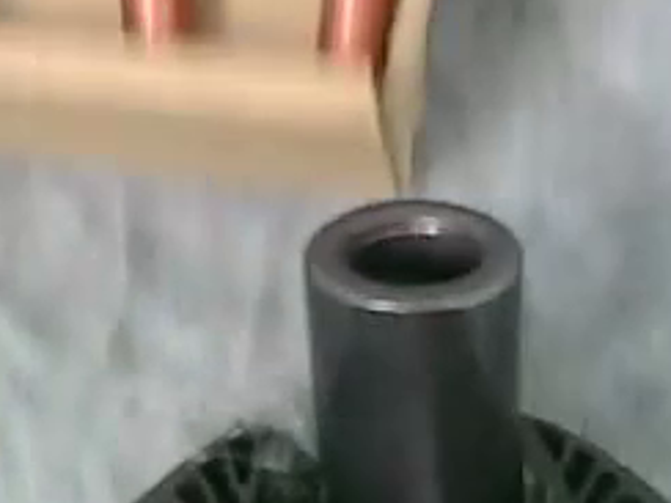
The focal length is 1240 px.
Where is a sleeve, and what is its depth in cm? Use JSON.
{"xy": [411, 410], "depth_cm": 10.6}
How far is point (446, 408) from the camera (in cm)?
10.6
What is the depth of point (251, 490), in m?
0.113
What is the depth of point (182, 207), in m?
0.174
